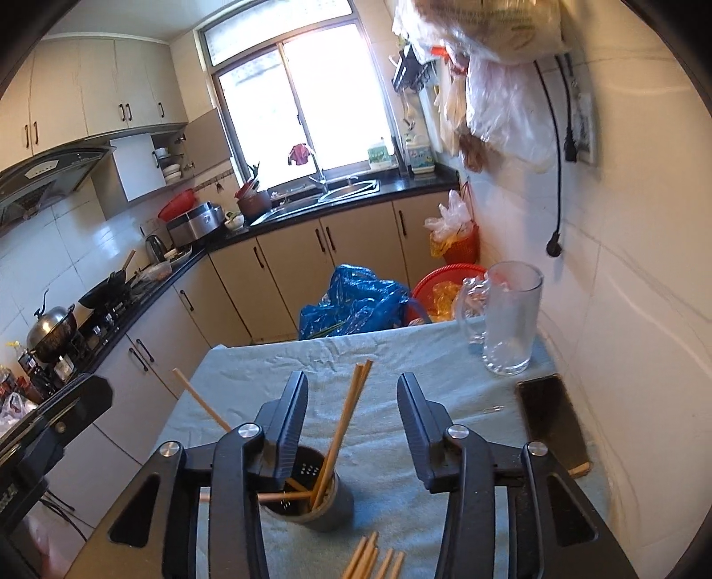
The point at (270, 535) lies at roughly 0.239 m from the camera.
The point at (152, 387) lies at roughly 0.931 m from the camera.
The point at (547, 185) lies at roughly 0.420 m from the camera.
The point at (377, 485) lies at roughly 0.278 m from the camera.
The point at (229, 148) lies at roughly 1.571 m from the camera.
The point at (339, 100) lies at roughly 1.442 m from the camera.
